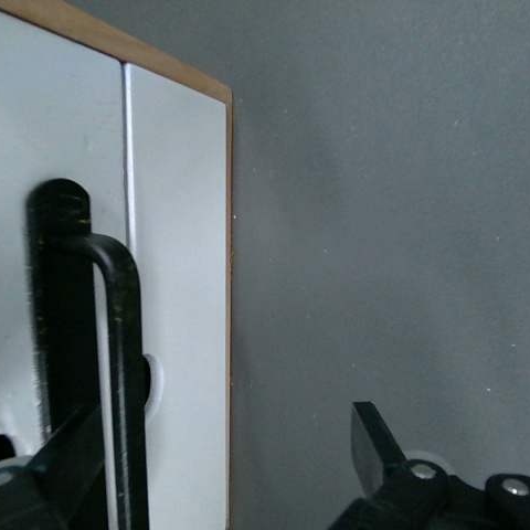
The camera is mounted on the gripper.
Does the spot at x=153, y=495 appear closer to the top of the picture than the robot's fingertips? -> no
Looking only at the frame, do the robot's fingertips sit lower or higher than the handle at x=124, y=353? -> lower
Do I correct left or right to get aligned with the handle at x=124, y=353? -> left
